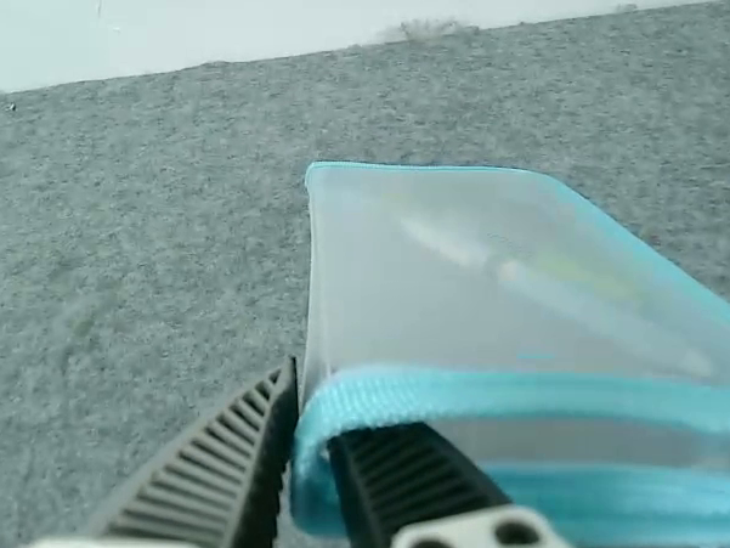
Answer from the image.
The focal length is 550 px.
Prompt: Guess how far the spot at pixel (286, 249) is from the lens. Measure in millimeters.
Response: About 286 millimeters.

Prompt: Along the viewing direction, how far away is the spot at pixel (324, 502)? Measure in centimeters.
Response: About 11.7 centimeters.

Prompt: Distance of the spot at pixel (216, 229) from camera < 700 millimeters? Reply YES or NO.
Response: YES.

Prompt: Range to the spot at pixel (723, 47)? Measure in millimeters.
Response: About 382 millimeters.

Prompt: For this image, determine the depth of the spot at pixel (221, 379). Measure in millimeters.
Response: About 234 millimeters.

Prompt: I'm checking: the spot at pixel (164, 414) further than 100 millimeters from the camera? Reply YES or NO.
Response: YES.

